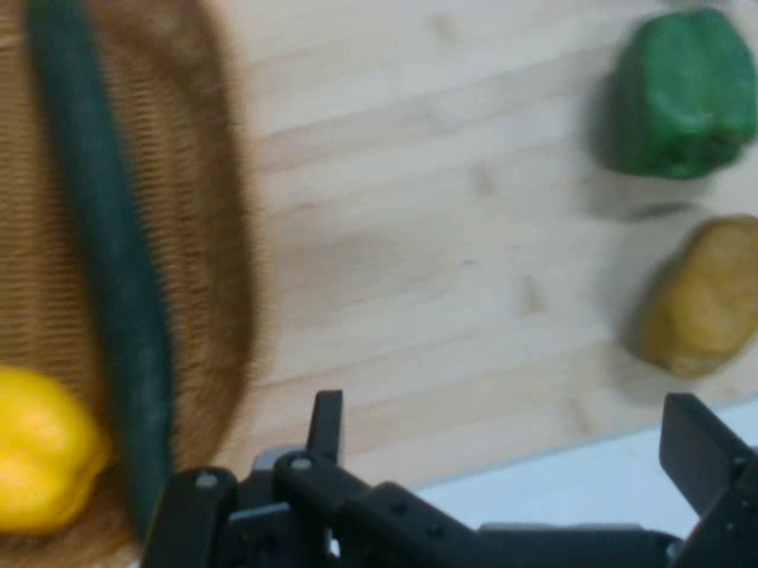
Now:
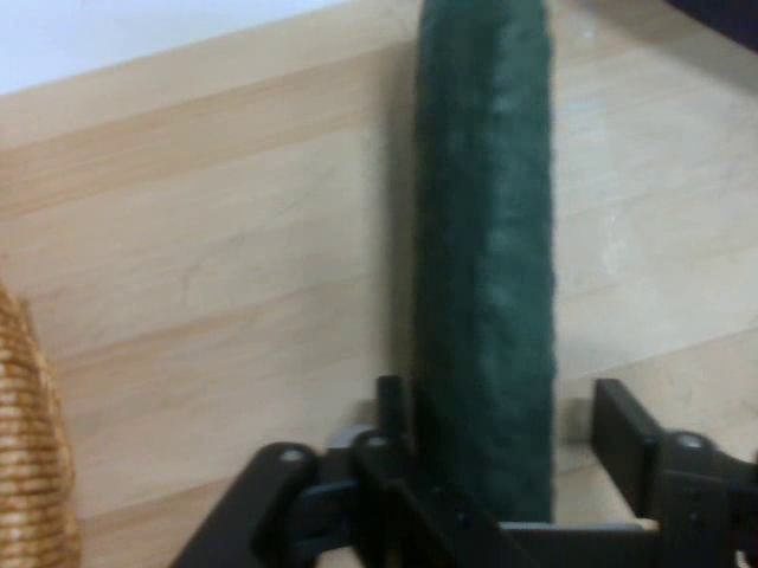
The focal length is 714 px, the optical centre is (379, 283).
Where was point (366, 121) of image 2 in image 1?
out of view
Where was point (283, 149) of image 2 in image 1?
out of view
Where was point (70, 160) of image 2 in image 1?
out of view
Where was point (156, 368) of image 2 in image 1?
[270, 73]
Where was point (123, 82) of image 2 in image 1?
out of view
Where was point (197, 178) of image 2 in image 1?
out of view
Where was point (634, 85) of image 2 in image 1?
out of view
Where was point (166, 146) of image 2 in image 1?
out of view
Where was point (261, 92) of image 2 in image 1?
out of view
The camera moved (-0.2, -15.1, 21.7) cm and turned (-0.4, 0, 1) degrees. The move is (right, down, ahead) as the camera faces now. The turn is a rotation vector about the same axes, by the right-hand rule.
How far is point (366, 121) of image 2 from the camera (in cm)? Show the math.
In image 1: out of view, so can't triangulate
Depth by eye ≈ 22.2 cm
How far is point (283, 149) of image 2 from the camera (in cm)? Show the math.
In image 1: out of view, so can't triangulate
Depth by eye ≈ 22.1 cm
